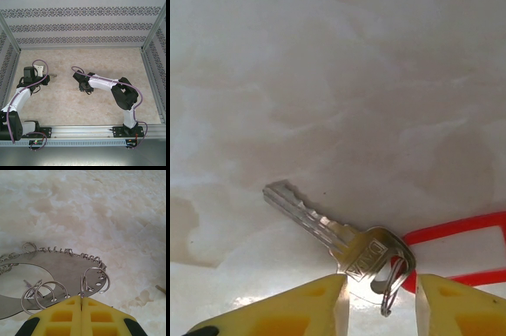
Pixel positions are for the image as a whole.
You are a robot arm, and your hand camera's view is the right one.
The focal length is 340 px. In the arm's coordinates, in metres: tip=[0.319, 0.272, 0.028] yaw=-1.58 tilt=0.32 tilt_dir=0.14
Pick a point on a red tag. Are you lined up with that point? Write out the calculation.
Red tag: at (478, 249)
Spot straight below the gripper: (385, 263)
Offset right in the picture ≈ 0.031 m
Offset up in the picture ≈ 0.004 m
Picture right, in the arm's axes = (cos(yaw), sin(yaw)) = (cos(-1.58), sin(-1.58)) = (-0.009, -1.000)
Picture up, in the arm's axes = (-sin(yaw), cos(yaw)) = (1.000, -0.009)
Move = offset right × picture right + offset up × picture up = 0.031 × (-0.009, -1.000) + 0.004 × (1.000, -0.009) = (0.004, -0.031) m
New position = tip + move = (0.319, 0.272) + (0.004, -0.031) = (0.323, 0.241) m
Distance to move = √(0.004² + (-0.031)²) = 0.031 m
Lined up (within 0.02 m)? 0.031 ≥ 0.02, so no
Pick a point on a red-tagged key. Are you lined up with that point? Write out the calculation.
Red-tagged key: at (330, 229)
Spot straight below the gripper: (385, 263)
Offset right in the picture ≈ -0.017 m
Offset up in the picture ≈ 0.011 m
Picture right, in the arm's axes = (cos(yaw), sin(yaw)) = (cos(-1.58), sin(-1.58)) = (-0.009, -1.000)
Picture up, in the arm's axes = (-sin(yaw), cos(yaw)) = (1.000, -0.009)
Move = offset right × picture right + offset up × picture up = -0.017 × (-0.009, -1.000) + 0.011 × (1.000, -0.009) = (0.011, 0.017) m
New position = tip + move = (0.319, 0.272) + (0.011, 0.017) = (0.330, 0.289) m
Distance to move = √(0.011² + 0.017²) = 0.02025 m
Lined up (within 0.02 m)? 0.02025 ≥ 0.02, so no
